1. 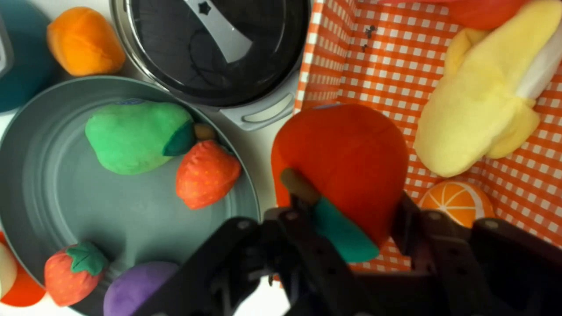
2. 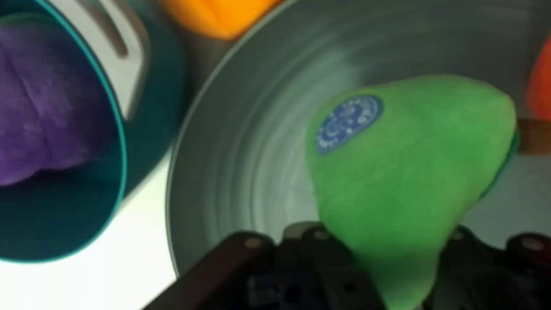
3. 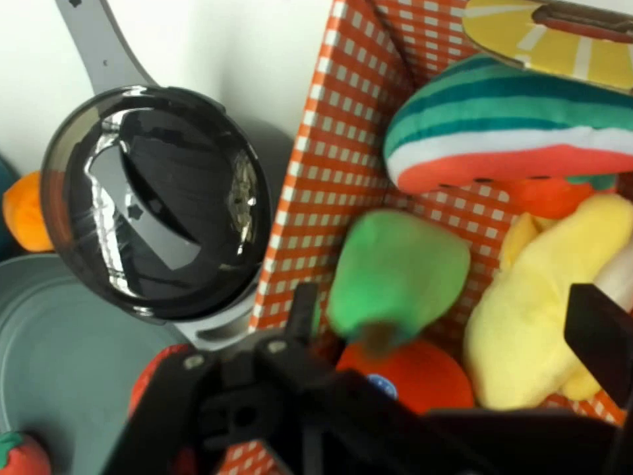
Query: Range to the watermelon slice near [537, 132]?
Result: ~14.9cm.
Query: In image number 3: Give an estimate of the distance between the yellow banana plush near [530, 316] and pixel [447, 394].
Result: ~5.7cm.
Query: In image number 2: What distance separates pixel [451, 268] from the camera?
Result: ~11.9cm.
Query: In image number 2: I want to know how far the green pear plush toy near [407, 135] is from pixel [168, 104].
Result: ~9.9cm.
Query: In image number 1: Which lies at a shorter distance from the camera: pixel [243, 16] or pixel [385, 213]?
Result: Pixel [385, 213].
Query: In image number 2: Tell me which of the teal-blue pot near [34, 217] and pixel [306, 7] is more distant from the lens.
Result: The teal-blue pot near [34, 217].
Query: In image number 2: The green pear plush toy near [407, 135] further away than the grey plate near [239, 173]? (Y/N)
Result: N.
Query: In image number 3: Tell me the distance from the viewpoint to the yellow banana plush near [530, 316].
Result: ~21.3cm.
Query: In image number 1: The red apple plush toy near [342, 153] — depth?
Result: ~13.5cm.
